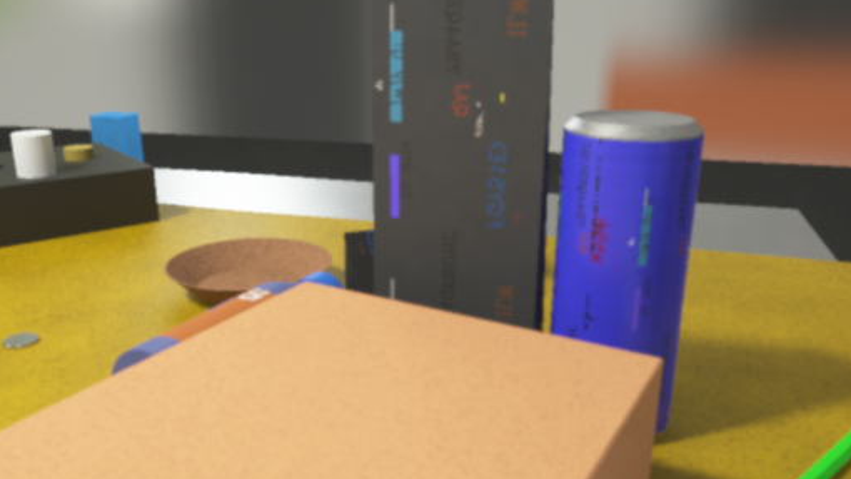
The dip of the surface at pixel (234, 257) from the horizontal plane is 43 deg.
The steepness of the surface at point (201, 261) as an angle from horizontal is 43 deg.
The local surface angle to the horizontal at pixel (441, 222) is 90 deg.
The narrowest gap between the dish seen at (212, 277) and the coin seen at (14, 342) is 0.08 m.
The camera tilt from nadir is 73 deg.
